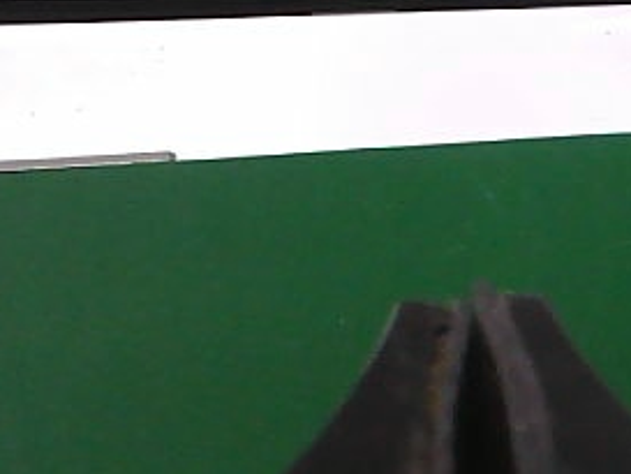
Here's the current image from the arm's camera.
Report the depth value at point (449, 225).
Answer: 375 millimetres
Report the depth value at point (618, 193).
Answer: 382 millimetres
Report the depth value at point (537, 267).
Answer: 361 millimetres
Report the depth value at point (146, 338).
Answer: 347 millimetres
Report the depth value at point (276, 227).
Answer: 376 millimetres
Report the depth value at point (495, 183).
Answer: 387 millimetres
